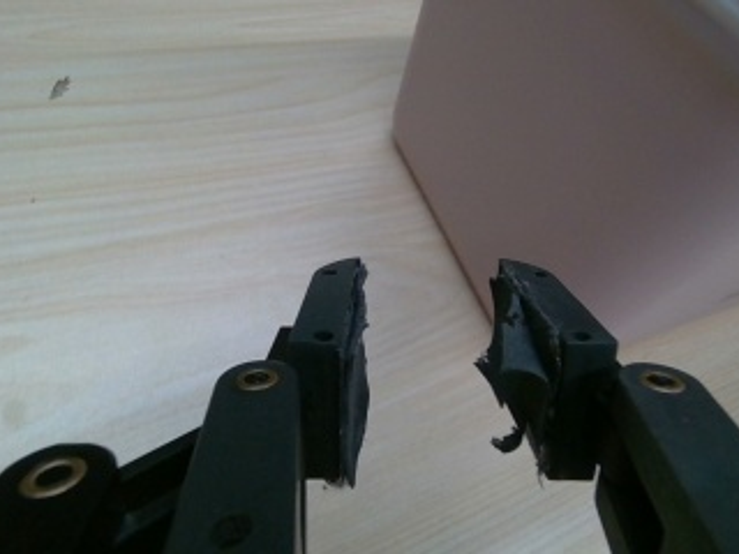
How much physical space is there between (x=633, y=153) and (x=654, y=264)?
3.4cm

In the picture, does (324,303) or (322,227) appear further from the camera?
(322,227)

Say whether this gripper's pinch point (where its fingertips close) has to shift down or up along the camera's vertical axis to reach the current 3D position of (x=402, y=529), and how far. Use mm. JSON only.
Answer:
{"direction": "down", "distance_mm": 70}

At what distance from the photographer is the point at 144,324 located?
0.174 m

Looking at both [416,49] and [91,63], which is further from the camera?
[91,63]

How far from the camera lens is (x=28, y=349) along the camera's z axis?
0.162m

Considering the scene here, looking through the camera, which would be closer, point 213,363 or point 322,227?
point 213,363

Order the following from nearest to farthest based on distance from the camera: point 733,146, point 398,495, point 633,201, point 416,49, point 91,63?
point 733,146 → point 633,201 → point 398,495 → point 416,49 → point 91,63

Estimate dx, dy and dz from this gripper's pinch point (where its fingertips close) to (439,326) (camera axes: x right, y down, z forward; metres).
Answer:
(0.014, 0.012, 0.082)

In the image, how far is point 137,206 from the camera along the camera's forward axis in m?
0.199

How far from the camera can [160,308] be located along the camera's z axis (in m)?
0.178

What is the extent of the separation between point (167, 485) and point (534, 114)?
0.147 m

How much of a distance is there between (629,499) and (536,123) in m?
0.124

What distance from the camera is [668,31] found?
0.385ft

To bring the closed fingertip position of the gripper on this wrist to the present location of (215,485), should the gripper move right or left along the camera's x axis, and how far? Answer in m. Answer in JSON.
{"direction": "left", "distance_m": 0.030}

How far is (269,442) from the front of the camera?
0.199 feet

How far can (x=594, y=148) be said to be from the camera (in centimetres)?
14.3

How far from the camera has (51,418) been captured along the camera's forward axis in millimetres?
152

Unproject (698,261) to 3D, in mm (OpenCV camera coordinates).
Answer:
(94, -4, 139)

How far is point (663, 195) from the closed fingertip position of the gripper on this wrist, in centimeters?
7.3

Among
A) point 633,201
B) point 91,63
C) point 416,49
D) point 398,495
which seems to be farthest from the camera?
point 91,63

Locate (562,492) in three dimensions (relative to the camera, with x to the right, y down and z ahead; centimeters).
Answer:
(6.6, 7.4, 16.8)

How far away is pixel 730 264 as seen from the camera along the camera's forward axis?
15.0 cm

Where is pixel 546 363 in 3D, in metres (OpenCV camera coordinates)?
(0.029, 0.014, 0.081)

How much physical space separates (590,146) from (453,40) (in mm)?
73

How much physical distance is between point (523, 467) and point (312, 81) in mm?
208

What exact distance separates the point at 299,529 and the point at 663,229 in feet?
0.419
